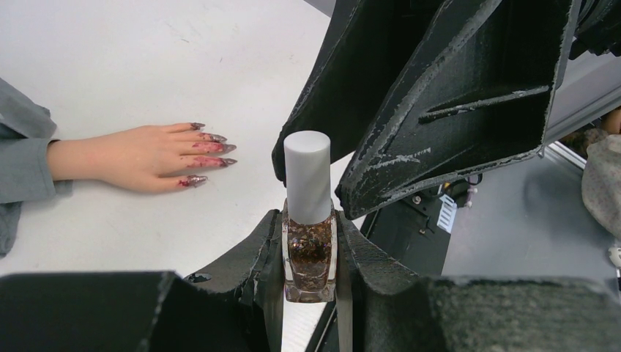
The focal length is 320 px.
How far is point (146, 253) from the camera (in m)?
0.377
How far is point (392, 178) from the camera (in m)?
0.100
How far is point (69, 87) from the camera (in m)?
0.439
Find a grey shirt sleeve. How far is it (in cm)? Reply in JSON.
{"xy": [26, 125], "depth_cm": 34.6}
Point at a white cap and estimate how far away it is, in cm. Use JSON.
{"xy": [307, 143], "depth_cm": 10.4}
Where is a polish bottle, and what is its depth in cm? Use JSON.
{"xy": [309, 215], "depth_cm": 11.3}
